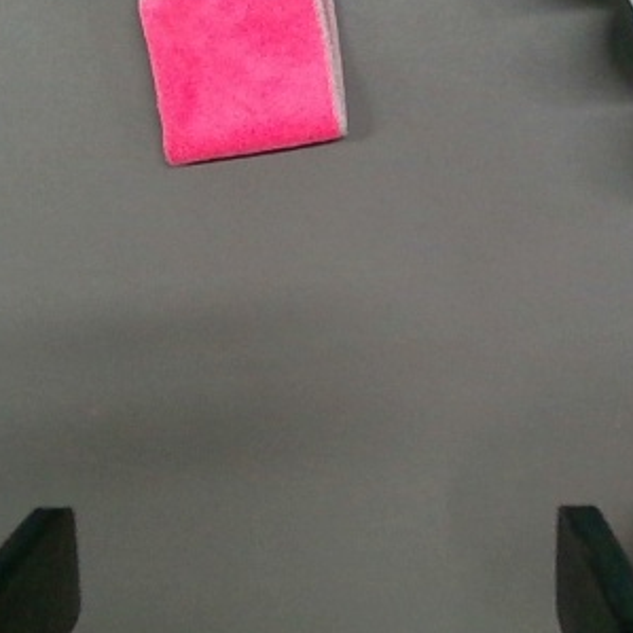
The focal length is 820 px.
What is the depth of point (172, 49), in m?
0.533
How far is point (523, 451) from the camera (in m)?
0.602
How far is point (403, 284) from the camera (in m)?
0.579
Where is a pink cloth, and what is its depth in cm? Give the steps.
Pixel: (244, 47)
Edges: (153, 72), (337, 44)
Size in pixels = √((337 − 153)² + (72 − 44)²) = 186 px
Real size ≈ 12.2 cm
Depth = focal length × real size / size in pixels = 820 × 12.2 / 186 = 53.8 cm
